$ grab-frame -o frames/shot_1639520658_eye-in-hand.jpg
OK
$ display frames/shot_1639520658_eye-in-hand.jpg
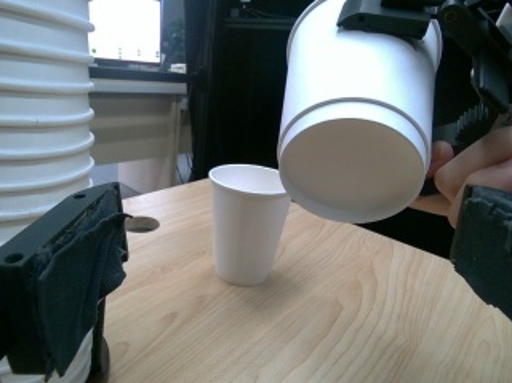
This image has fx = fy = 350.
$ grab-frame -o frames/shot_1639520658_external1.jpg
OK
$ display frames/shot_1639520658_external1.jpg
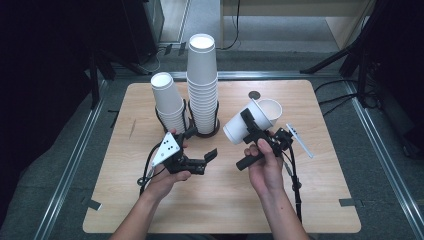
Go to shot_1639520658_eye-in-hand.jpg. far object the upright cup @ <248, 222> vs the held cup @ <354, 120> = the upright cup
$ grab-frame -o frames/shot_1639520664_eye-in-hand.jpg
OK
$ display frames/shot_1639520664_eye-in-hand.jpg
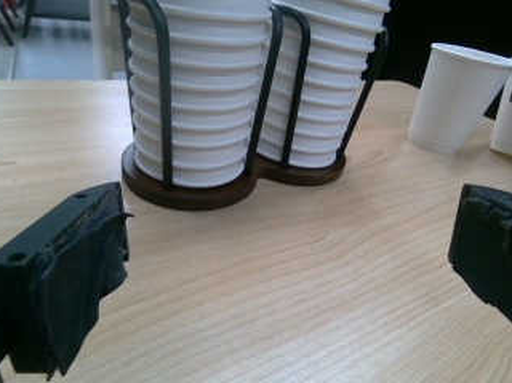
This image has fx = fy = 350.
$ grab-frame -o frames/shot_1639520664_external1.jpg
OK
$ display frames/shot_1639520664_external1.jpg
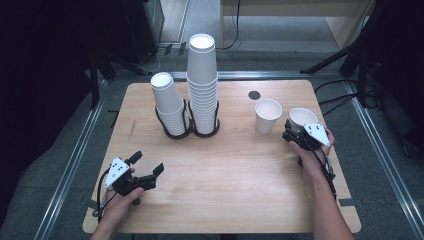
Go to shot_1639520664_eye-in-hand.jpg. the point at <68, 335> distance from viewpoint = 68 mm
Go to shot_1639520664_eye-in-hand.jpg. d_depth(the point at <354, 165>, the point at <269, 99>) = 71 mm
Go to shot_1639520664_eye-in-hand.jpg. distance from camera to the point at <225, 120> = 222 mm
